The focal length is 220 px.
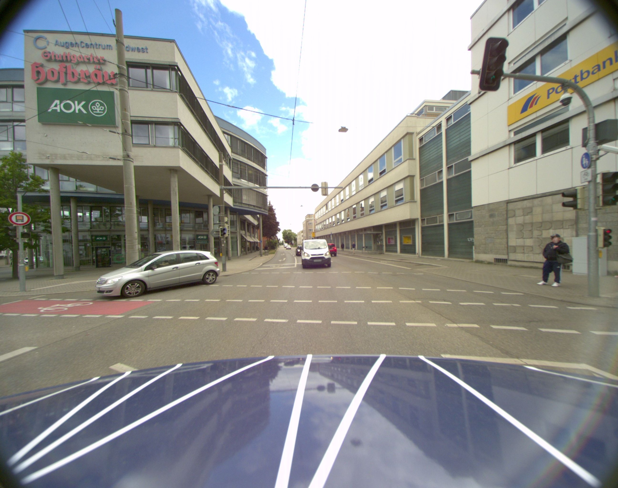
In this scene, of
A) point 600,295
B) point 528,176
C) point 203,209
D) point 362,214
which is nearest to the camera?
point 600,295

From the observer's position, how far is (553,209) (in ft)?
31.2

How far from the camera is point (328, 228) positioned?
54.8m

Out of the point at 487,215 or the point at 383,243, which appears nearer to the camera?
the point at 487,215

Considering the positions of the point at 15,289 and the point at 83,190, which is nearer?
the point at 15,289

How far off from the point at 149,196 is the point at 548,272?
27.7 m

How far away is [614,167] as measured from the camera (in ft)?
25.3

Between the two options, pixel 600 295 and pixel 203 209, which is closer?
pixel 600 295

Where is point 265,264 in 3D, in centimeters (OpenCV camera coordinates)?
(-428, 170, 2067)

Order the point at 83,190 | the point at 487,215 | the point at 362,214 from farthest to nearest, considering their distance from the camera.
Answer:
the point at 362,214, the point at 83,190, the point at 487,215

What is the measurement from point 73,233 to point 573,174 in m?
35.1

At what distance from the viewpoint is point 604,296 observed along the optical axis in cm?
607

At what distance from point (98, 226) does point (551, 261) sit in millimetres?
40527

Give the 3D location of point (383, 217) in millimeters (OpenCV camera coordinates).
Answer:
(8538, -3324, 25133)

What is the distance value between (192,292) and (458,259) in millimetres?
17151

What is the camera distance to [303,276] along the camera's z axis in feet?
38.5

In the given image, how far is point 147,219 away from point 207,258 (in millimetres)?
20510

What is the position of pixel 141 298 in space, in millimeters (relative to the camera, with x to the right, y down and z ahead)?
(-6027, 1846, 7734)

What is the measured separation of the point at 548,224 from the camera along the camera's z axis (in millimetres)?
9690

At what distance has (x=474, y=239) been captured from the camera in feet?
48.5

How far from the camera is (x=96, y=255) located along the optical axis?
27938 mm

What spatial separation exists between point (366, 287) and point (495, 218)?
378 inches

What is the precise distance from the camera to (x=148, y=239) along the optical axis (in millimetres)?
24537
